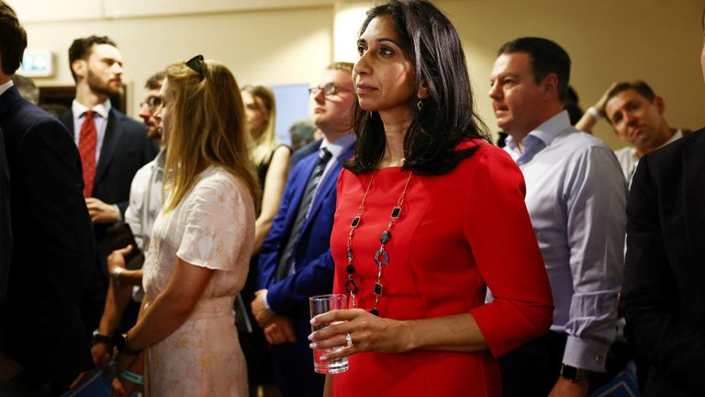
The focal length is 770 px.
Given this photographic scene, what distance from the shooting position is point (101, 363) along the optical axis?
2660mm

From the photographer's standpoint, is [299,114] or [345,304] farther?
[299,114]

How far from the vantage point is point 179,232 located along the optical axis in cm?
215

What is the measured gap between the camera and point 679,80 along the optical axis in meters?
5.51

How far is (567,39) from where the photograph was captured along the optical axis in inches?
224

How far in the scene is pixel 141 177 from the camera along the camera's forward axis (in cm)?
313

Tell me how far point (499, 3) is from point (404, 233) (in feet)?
15.0

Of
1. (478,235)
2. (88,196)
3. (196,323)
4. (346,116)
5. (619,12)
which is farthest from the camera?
(619,12)

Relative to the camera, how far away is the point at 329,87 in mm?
3023

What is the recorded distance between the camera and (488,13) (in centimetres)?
575

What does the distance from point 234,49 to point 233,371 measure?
4873 millimetres

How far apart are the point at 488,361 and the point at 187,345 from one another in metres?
0.93

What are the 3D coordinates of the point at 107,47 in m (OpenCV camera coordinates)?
(-1.26, -0.78, 3.96)

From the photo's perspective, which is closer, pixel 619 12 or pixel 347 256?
pixel 347 256

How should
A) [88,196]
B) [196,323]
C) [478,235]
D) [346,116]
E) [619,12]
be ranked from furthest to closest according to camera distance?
[619,12] → [88,196] → [346,116] → [196,323] → [478,235]

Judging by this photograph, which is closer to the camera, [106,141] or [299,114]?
[106,141]

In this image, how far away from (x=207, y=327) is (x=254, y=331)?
128 cm

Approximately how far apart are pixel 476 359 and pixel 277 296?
1264mm

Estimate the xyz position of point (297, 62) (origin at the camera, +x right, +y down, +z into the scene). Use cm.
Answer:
(-47, -116, 658)

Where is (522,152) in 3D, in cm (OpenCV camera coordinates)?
(62, -17, 278)

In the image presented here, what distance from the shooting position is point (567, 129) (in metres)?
2.65

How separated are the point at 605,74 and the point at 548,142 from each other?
3.39 m

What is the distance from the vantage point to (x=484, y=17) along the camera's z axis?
5770 millimetres
